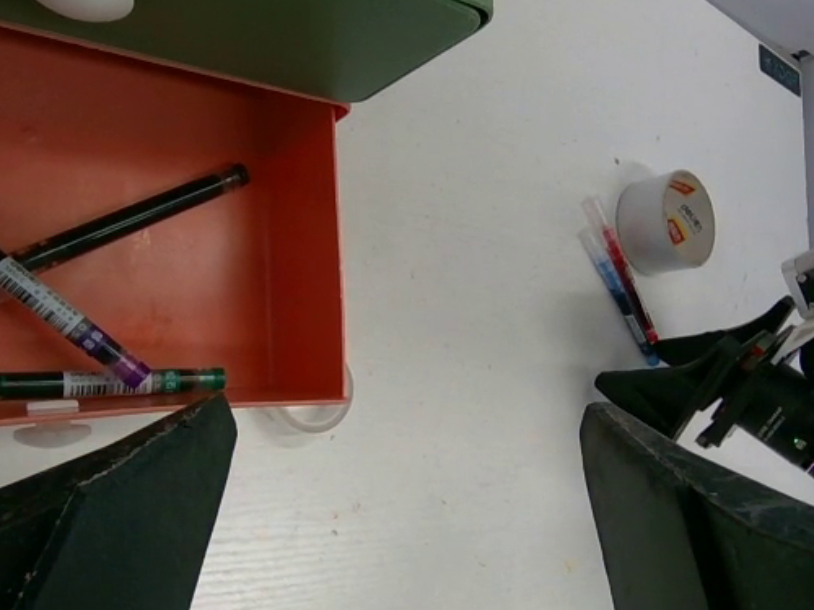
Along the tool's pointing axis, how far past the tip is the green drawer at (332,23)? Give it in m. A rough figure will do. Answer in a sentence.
In the pointing direction, the distance still to close between the jaws and the green drawer is 0.09 meters.

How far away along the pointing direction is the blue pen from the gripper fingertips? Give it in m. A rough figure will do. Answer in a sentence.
The along-axis distance from the fingertips to the blue pen works out to 0.32 meters.

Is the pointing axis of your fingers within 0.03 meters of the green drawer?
no

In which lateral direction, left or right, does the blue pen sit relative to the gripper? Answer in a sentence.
Relative to my fingers, the blue pen is on my right.

